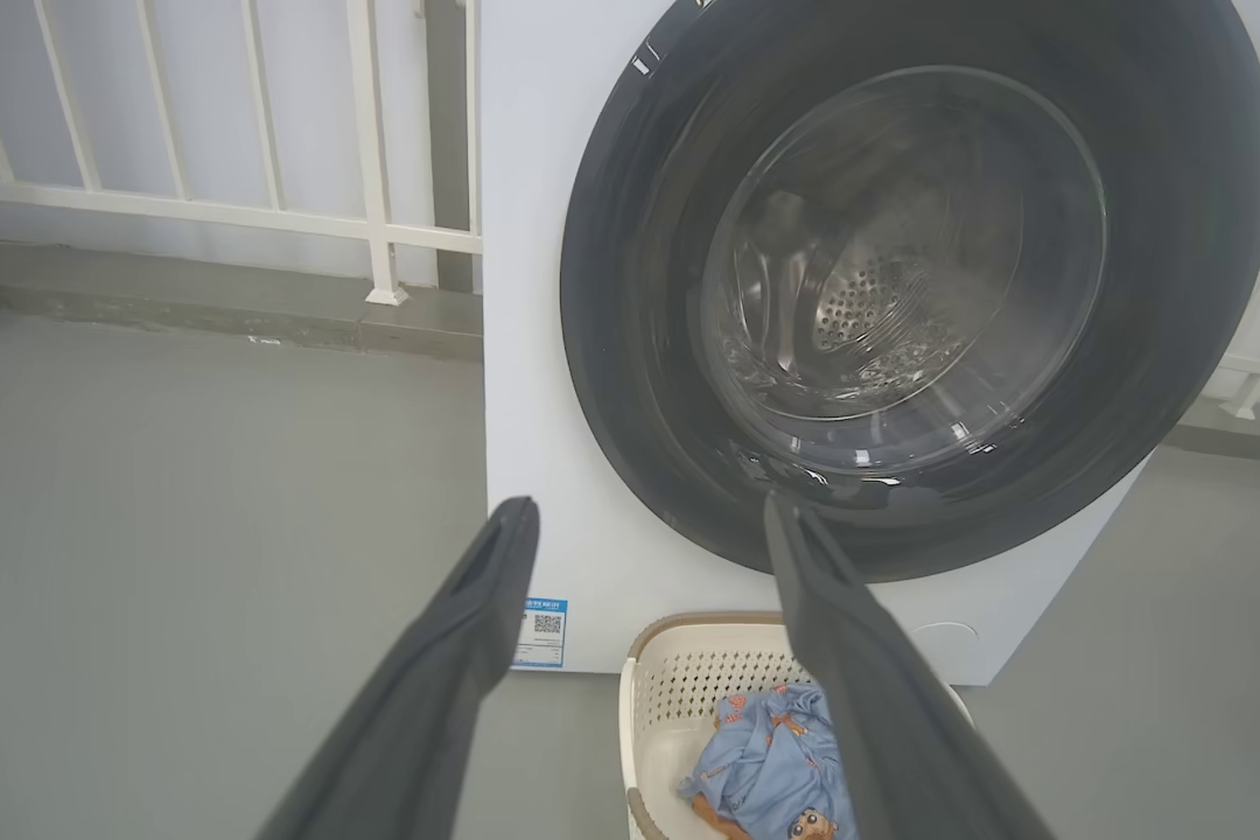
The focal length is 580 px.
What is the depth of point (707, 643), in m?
0.552
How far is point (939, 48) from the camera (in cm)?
32.4
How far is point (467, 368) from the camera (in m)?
1.037
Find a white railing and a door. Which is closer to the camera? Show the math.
White railing: at (214, 210), depth: about 91.6 cm
Door: at (645, 349), depth: about 39.0 cm
Depths: 39.0 < 91.6
Closer to the camera: door
